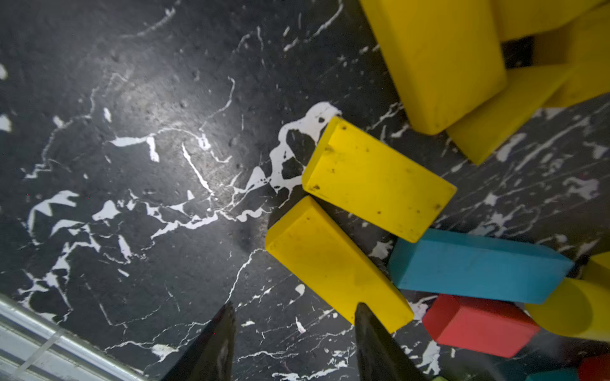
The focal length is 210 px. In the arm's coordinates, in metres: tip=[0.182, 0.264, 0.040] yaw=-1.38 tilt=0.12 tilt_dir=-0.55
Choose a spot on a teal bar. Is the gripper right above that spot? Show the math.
Teal bar: at (478, 263)
Going straight down, the gripper lands at: (293, 267)
Gap right in the picture ≈ 0.092 m
Gap up in the picture ≈ 0.012 m
Picture right, in the arm's axes = (cos(yaw), sin(yaw)) = (cos(-1.38), sin(-1.38)) = (0.190, -0.982)
Picture up, in the arm's axes = (-sin(yaw), cos(yaw)) = (0.982, 0.190)
Move = gap right × picture right + gap up × picture up = 0.092 × (0.190, -0.982) + 0.012 × (0.982, 0.190) = (0.029, -0.088) m
New position = tip + move = (0.182, 0.264) + (0.029, -0.088) = (0.211, 0.176) m
Distance to move = √(0.029² + (-0.088)²) = 0.093 m
Lined up (within 0.02 m)? 0.093 ≥ 0.02, so no
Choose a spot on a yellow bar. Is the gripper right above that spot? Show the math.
Yellow bar: at (330, 261)
Going straight down, the gripper lands at: (293, 267)
Gap right in the picture ≈ 0.016 m
Gap up in the picture ≈ 0.016 m
Picture right, in the arm's axes = (cos(yaw), sin(yaw)) = (cos(-1.38), sin(-1.38)) = (0.190, -0.982)
Picture up, in the arm's axes = (-sin(yaw), cos(yaw)) = (0.982, 0.190)
Move = gap right × picture right + gap up × picture up = 0.016 × (0.190, -0.982) + 0.016 × (0.982, 0.190) = (0.019, -0.013) m
New position = tip + move = (0.182, 0.264) + (0.019, -0.013) = (0.201, 0.251) m
Distance to move = √(0.019² + (-0.013)²) = 0.023 m
Lined up (within 0.02 m)? 0.023 ≥ 0.02, so no
